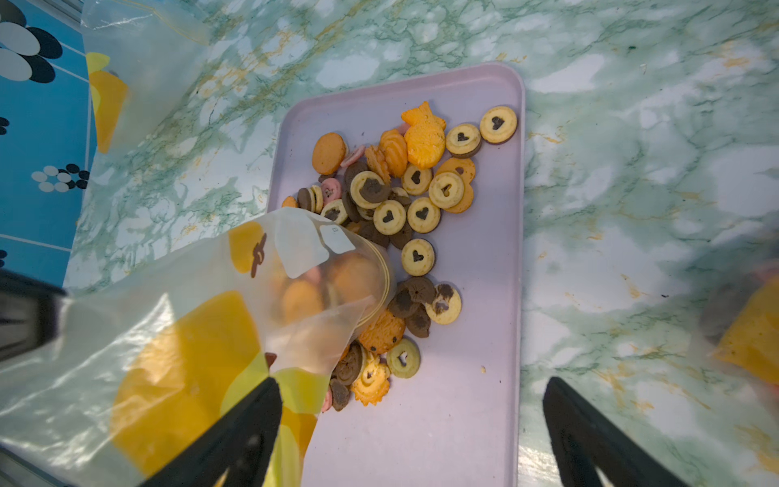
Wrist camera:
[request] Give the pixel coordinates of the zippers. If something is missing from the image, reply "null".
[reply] null
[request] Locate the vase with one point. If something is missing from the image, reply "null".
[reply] null
